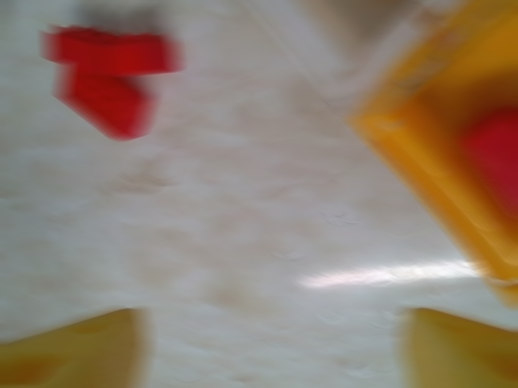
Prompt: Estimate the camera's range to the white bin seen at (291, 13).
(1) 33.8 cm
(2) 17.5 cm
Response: (2) 17.5 cm

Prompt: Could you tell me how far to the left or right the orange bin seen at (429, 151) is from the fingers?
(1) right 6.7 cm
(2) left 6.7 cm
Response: (1) right 6.7 cm

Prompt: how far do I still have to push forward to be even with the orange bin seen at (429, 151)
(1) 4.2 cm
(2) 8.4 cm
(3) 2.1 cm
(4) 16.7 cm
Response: (2) 8.4 cm

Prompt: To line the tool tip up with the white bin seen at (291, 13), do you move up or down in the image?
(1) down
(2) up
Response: (2) up

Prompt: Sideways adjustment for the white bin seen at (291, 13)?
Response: right 0.9 cm

